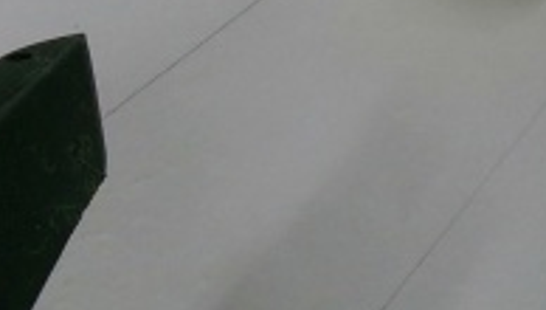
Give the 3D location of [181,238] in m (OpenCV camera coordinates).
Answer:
(-0.023, 0.021, 0.158)

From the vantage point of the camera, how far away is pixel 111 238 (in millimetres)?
158

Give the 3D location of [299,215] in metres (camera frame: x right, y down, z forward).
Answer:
(0.007, 0.016, 0.161)

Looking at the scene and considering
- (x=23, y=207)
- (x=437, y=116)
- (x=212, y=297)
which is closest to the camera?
(x=23, y=207)

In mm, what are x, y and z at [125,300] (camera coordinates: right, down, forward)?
(-34, 34, 150)

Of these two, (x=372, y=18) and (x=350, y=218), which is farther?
(x=372, y=18)

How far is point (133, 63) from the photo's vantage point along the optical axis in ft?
0.607

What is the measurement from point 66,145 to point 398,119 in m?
0.109

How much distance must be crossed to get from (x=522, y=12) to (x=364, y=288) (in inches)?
4.42

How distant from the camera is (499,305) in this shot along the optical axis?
14.9 cm

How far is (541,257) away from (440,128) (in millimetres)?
45

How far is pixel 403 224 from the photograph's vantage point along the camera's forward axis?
6.30 inches

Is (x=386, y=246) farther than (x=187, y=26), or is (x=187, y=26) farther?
(x=187, y=26)

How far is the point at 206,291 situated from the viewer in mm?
151

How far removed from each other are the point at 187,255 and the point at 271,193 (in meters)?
0.027

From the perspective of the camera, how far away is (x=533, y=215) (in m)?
0.161

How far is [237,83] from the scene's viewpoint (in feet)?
0.597

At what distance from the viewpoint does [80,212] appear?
0.093 meters

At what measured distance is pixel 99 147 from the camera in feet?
0.327

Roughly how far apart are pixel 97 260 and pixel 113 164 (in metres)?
0.027

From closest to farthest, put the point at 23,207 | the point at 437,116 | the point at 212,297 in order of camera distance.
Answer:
the point at 23,207 → the point at 212,297 → the point at 437,116

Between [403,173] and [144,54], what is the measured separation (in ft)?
0.278

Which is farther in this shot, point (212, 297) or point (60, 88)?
point (212, 297)
